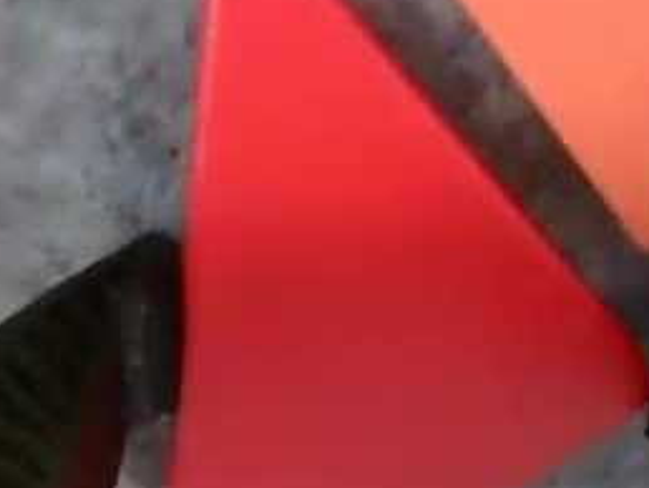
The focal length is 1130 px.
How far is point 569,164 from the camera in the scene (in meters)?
0.111

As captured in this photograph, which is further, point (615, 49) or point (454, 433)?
point (454, 433)

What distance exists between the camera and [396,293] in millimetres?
109

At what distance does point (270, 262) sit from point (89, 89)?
0.92 inches

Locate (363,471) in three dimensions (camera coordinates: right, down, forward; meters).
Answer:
(0.004, 0.023, 0.121)

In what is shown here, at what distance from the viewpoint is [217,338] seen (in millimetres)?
110

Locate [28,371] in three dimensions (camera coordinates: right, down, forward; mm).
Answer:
(-26, 11, 101)

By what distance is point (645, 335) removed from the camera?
0.402ft

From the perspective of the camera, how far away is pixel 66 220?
0.110 metres

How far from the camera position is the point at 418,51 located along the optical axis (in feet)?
0.341

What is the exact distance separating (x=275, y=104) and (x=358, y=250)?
0.017m

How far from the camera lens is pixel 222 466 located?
0.119m

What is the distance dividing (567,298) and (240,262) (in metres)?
0.032

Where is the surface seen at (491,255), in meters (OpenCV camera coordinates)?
(0.016, 0.001, 0.108)

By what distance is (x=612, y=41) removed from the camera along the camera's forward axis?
9.6 centimetres

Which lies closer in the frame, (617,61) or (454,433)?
(617,61)

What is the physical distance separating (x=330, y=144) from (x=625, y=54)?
0.026m

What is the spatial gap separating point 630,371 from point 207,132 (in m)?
0.049

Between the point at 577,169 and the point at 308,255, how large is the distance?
0.092 ft

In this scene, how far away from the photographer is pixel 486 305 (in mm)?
111
